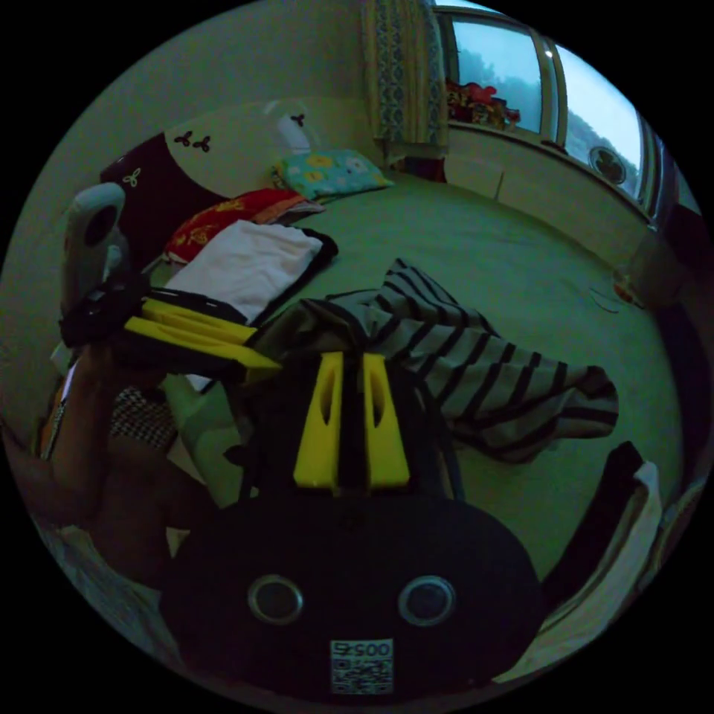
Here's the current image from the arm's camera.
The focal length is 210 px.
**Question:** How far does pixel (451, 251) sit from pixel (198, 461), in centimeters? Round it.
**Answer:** 81 centimeters.

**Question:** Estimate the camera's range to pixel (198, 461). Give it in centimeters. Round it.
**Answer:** 28 centimeters.

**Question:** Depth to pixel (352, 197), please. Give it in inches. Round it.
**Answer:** 36 inches.

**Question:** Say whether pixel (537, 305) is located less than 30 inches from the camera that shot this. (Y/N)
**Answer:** Y.

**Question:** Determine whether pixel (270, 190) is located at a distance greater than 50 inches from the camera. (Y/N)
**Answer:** N.

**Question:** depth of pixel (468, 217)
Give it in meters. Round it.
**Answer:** 0.75 meters.

